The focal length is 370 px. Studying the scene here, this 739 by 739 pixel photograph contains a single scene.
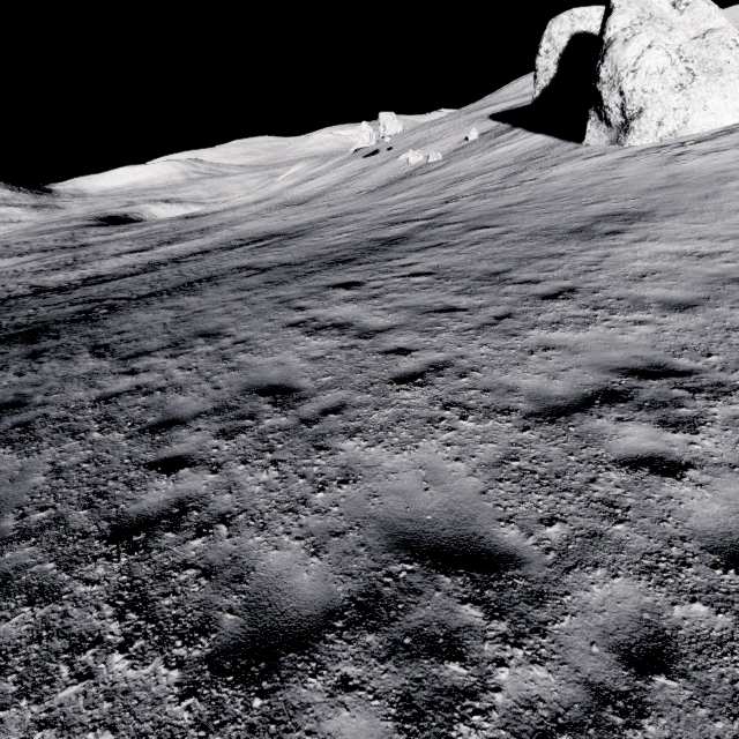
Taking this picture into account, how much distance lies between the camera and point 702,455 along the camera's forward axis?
3.94 meters

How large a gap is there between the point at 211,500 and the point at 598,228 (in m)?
12.6

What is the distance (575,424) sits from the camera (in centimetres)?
459

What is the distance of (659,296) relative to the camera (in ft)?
23.6

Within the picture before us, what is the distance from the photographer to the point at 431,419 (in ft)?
16.5

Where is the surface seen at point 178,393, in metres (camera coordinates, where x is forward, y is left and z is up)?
(6.85, 3.54, -0.44)

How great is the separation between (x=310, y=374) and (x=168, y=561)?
11.9 ft

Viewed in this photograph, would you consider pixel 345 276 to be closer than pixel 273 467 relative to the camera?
No

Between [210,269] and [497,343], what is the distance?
17.4 meters

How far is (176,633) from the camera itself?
3064 millimetres

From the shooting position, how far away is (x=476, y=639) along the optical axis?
2.75 meters

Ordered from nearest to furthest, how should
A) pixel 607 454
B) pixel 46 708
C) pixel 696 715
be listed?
pixel 696 715 → pixel 46 708 → pixel 607 454

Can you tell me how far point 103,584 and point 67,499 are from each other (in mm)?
1779

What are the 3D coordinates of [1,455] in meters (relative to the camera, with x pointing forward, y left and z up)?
(5.84, 5.81, -1.36)

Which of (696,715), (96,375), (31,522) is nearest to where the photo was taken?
(696,715)

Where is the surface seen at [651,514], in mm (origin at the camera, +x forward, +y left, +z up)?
(3436, -2625, -1347)

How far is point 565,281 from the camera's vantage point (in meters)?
8.48

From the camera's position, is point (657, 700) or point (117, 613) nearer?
point (657, 700)

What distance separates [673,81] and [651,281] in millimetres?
17556

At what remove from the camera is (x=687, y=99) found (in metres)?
17.6

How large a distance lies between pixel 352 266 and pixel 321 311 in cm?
417

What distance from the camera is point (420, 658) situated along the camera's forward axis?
8.80ft

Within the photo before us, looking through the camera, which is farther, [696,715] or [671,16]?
[671,16]
